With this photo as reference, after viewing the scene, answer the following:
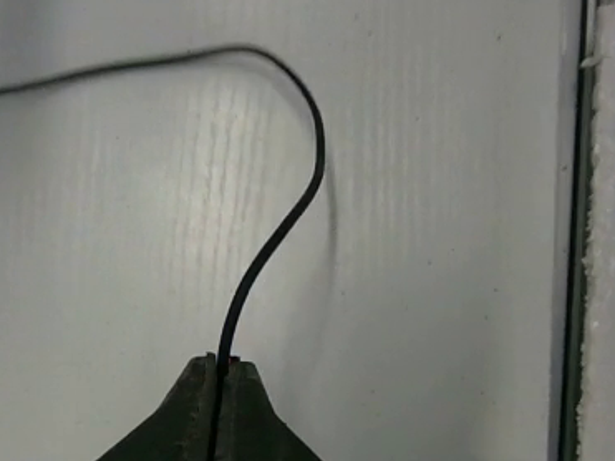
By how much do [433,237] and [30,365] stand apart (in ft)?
0.484

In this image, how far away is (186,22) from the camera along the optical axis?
9.10 inches

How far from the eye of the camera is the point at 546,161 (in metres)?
0.229

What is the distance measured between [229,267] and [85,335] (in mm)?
56

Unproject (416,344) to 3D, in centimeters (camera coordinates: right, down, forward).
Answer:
(3.7, 3.9, 22.2)

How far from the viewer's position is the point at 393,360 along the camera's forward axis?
222 millimetres

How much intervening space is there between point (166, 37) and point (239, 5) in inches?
1.08

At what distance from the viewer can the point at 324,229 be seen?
22.5 centimetres

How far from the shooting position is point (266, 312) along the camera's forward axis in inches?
8.76

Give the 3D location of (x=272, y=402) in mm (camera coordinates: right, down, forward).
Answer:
(-12, 59, 220)

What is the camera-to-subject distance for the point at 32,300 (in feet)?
0.726

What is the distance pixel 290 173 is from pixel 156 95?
0.054 meters

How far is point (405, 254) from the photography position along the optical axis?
0.225m

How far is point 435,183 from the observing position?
0.747 feet

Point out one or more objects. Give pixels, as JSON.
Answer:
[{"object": "thin black cable", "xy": [277, 237]}]
